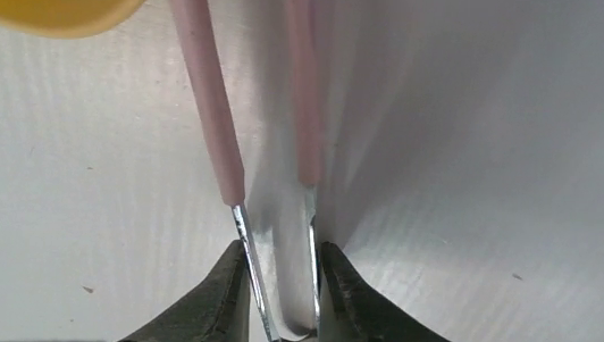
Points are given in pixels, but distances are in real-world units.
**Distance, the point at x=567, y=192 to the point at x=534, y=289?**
It's about 1.4 inches.

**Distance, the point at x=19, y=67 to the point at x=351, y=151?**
It's about 3.7 inches.

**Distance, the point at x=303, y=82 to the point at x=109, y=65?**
It's about 2.1 inches.

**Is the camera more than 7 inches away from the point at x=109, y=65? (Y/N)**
N

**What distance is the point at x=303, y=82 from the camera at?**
It's roughly 4.6 inches from the lens.

